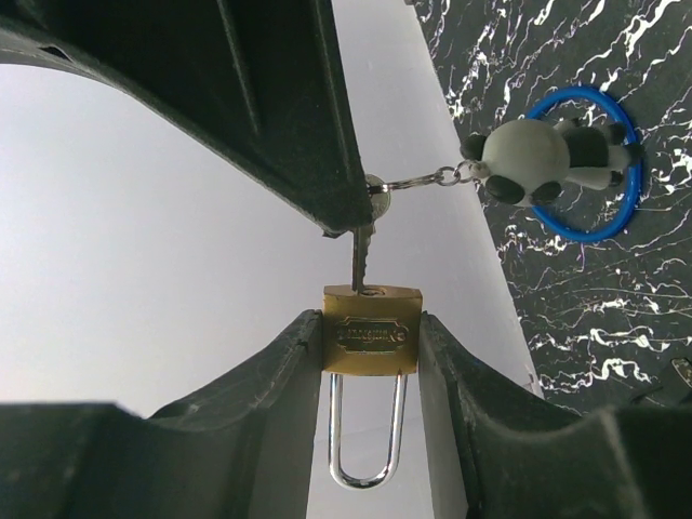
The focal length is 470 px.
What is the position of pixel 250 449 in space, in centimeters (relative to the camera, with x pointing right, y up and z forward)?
(-1.3, -2.6, 6.4)

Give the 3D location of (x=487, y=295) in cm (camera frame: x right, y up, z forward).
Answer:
(23.8, -6.1, 77.2)

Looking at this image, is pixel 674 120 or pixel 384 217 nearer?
pixel 674 120

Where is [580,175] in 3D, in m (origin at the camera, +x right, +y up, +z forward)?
(0.067, 0.024, 0.130)

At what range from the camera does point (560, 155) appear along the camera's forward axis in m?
0.127

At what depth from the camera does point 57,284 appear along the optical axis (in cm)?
69.6

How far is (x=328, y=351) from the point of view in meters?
0.139

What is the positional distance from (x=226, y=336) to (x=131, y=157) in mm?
322

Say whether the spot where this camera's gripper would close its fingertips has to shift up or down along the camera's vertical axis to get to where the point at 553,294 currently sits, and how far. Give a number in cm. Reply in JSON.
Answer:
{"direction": "down", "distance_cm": 3.0}

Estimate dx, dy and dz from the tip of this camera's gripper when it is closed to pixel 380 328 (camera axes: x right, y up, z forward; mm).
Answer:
(3, -1, -12)

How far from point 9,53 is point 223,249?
621 millimetres

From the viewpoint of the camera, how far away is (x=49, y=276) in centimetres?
69.8

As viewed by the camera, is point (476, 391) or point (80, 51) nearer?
point (476, 391)

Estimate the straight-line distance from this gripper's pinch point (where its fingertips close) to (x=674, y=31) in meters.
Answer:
0.413

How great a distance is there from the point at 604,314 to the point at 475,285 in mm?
255

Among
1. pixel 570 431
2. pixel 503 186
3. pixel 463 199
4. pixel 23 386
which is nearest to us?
pixel 570 431

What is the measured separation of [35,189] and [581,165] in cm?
80.2

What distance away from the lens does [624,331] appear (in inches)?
20.08

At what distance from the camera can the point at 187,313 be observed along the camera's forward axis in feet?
2.325

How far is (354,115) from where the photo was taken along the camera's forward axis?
2.721ft

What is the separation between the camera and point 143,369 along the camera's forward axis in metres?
0.683

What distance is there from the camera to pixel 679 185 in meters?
0.402

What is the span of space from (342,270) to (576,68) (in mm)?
430

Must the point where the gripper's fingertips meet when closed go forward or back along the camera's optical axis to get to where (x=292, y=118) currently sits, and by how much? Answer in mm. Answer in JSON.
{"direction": "back", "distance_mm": 30}

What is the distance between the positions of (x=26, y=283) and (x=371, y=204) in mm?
730

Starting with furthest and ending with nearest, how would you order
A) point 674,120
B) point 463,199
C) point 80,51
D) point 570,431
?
point 463,199 > point 674,120 > point 80,51 > point 570,431

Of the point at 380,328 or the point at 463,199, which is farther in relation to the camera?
the point at 463,199
